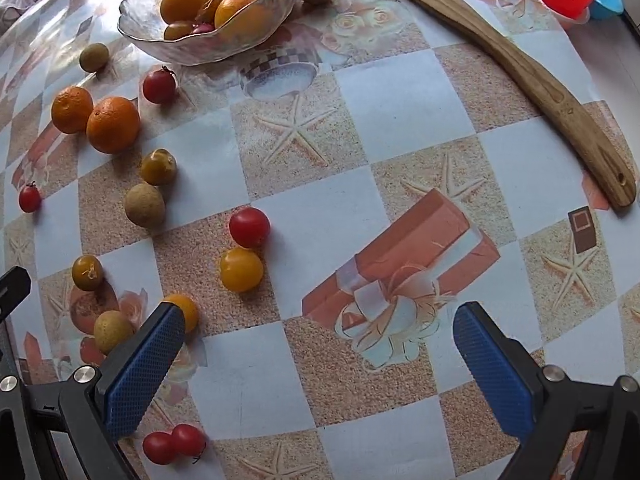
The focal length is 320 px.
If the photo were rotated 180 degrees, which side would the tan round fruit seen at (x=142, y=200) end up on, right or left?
Right
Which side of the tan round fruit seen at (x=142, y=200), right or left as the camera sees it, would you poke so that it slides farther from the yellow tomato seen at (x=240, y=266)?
Right
